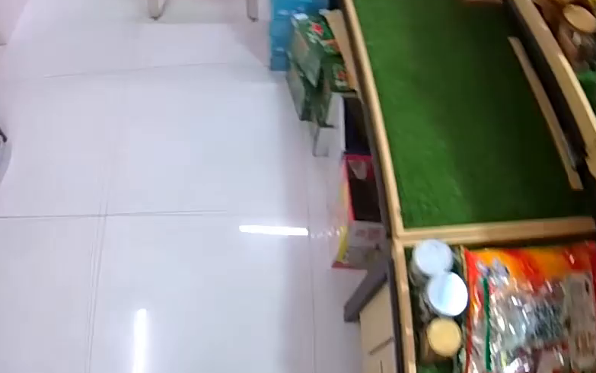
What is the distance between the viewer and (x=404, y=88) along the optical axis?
52.32 inches

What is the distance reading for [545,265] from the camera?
3.287ft

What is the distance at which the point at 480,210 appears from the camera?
4.160ft

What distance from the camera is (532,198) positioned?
1.365 meters

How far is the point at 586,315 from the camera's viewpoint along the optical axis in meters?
0.910

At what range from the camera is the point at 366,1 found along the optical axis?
1.484m
